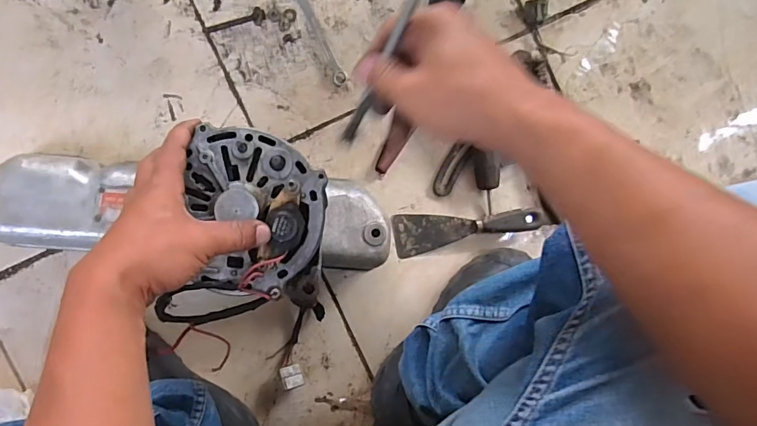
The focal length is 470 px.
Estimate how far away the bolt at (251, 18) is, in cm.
59.3
